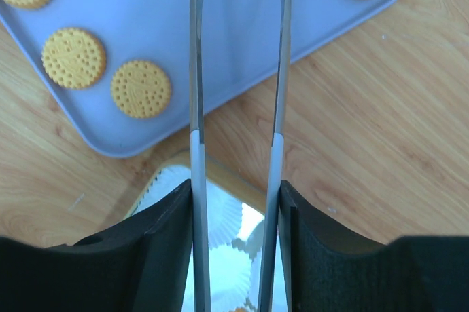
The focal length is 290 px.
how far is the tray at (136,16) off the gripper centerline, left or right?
Around 0.087 meters to the left.

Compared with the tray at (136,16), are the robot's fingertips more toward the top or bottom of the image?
The robot's fingertips are closer to the bottom edge than the tray at (136,16).

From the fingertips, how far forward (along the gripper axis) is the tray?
Roughly 0.154 meters ahead of the tips.

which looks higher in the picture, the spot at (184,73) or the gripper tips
In the picture, the spot at (184,73) appears higher than the gripper tips.

